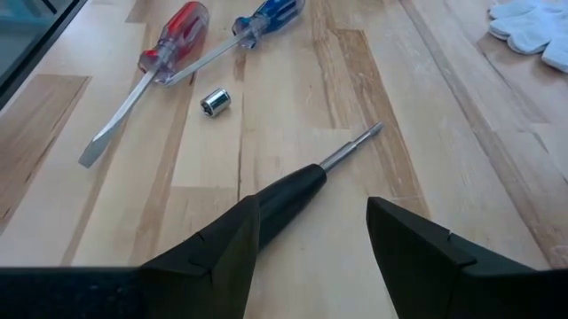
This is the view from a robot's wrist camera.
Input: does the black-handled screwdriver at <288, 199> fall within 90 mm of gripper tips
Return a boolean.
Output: True
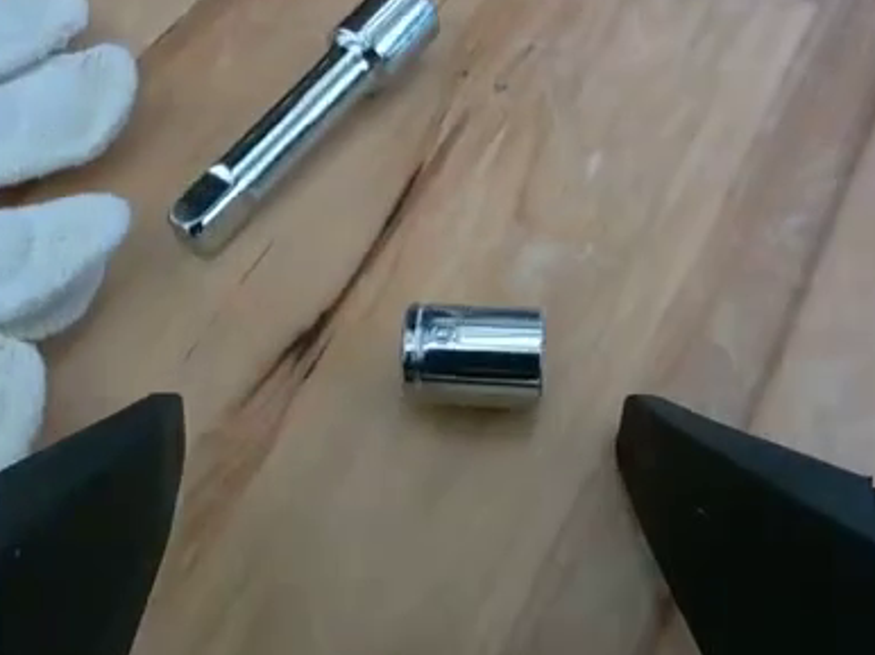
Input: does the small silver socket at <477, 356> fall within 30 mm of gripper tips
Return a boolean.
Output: True
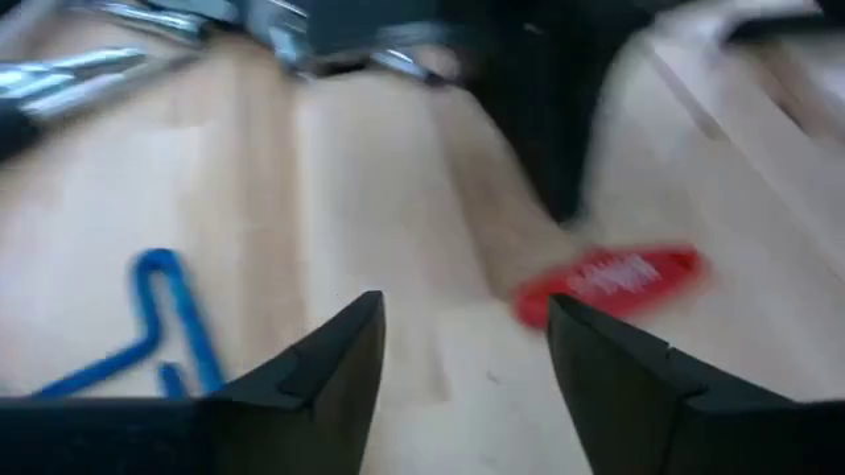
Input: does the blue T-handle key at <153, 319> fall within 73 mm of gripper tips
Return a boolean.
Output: False
